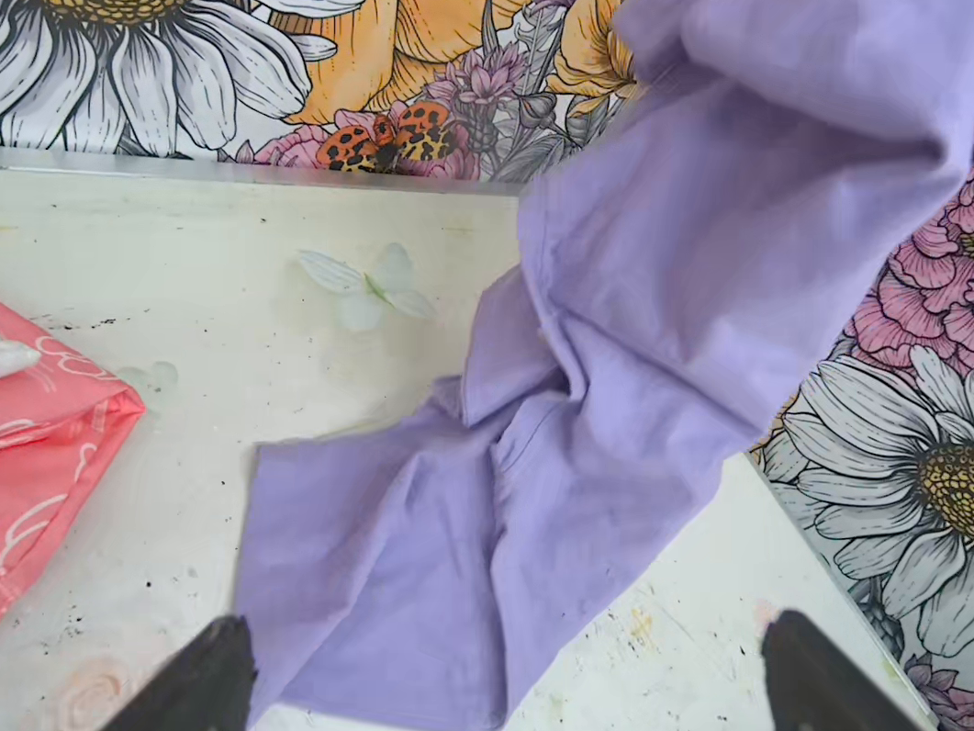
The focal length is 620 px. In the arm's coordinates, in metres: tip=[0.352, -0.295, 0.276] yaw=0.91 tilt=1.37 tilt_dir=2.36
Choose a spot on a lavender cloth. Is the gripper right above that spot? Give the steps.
Lavender cloth: pixel (444, 540)
Where the gripper would land: below the image
Gap right in the image: about 0.095 m
Gap up in the image: about 0.169 m
Image right, in the arm's axes = (cos(yaw), sin(yaw)) = (cos(0.91), sin(0.91)) = (0.614, 0.790)
Image up, in the arm's axes = (-sin(yaw), cos(yaw)) = (-0.790, 0.614)
Move = gap right * image right + gap up * image up = 0.095 * (0.614, 0.790) + 0.169 * (-0.790, 0.614) = (-0.075, 0.179) m
Target = tip + move = (0.352, -0.295) + (-0.075, 0.179) = (0.277, -0.116) m
Length of the move = sqrt((-0.075)^2 + 0.179^2) = 0.194 m
Lined up (within 0.02 m)? 0.194 >= 0.02, so no
